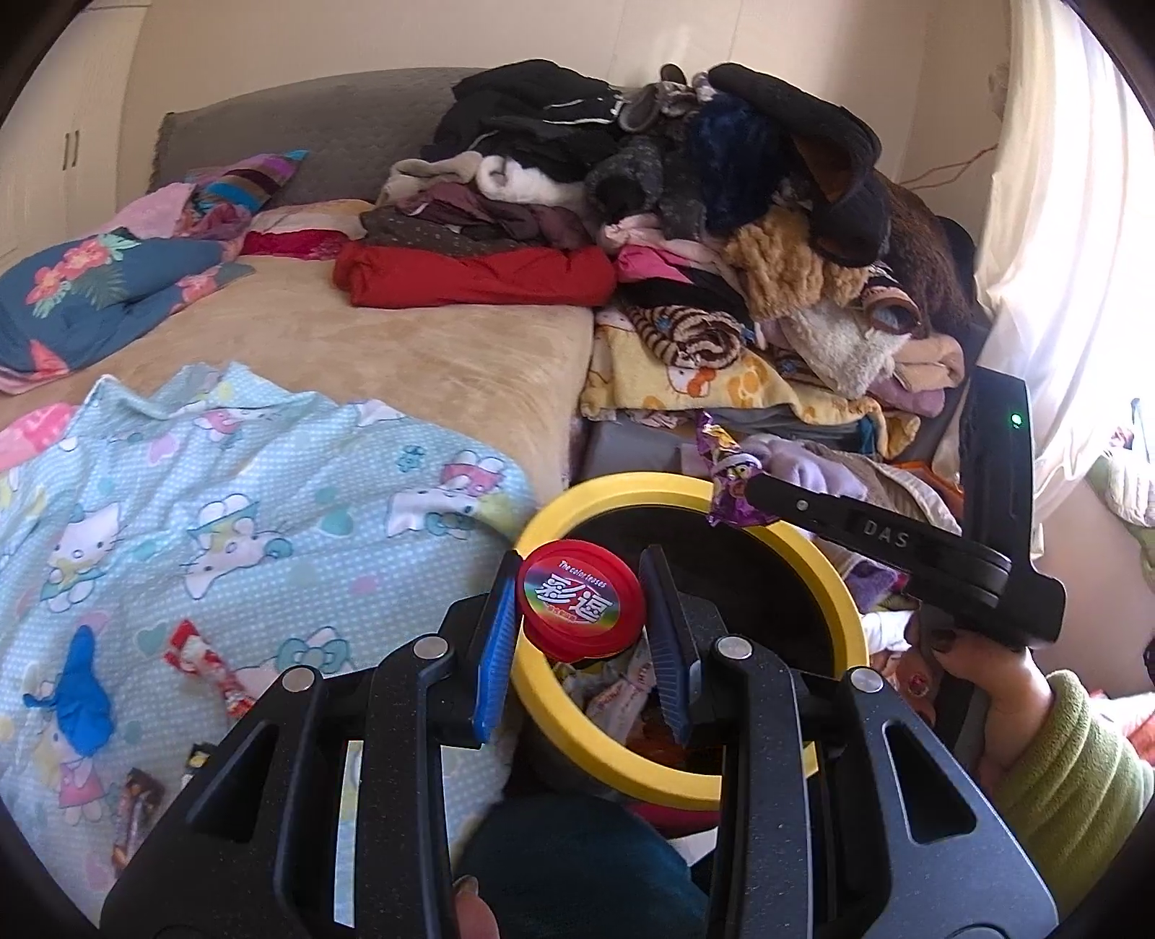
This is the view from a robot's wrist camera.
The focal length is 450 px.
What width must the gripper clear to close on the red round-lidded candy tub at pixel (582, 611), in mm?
about 31 millimeters
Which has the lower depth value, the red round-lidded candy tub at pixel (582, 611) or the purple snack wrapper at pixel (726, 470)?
the red round-lidded candy tub
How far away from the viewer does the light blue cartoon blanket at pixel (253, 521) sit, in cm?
about 28.1 centimeters
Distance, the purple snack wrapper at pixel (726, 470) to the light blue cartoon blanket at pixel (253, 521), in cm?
about 34.7 centimeters
